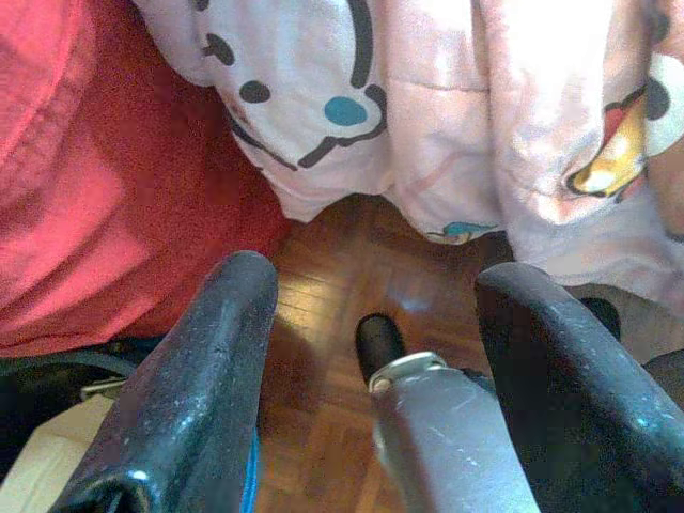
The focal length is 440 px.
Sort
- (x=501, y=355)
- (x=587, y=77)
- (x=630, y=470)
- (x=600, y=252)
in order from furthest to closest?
(x=600, y=252), (x=587, y=77), (x=501, y=355), (x=630, y=470)

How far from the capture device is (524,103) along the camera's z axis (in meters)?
0.21

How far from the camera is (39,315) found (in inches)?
11.15

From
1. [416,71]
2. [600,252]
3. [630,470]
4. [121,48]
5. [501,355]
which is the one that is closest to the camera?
[630,470]

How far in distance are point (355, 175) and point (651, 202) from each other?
195 millimetres

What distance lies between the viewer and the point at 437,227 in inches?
14.02

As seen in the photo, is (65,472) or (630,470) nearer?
(630,470)

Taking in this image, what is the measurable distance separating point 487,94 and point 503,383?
0.18 metres

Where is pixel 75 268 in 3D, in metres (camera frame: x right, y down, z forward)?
(-0.182, 0.008, 0.293)

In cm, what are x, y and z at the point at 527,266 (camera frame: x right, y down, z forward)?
(4.1, 0.2, 9.4)

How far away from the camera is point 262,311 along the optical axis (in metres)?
0.09

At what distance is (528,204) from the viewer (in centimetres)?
24.8

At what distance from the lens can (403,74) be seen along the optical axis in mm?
230

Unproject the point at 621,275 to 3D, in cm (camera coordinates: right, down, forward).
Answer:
(22.4, 1.5, 34.1)

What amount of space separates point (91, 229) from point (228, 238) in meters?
0.17

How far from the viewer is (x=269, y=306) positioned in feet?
0.31

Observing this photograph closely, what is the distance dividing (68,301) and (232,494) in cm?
29.1

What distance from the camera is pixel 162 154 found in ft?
1.09

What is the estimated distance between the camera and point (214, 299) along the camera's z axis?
7.5cm

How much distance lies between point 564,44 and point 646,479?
20.2 centimetres

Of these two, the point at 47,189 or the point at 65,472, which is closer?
the point at 47,189

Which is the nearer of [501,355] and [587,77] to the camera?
[501,355]

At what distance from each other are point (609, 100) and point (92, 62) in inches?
10.88
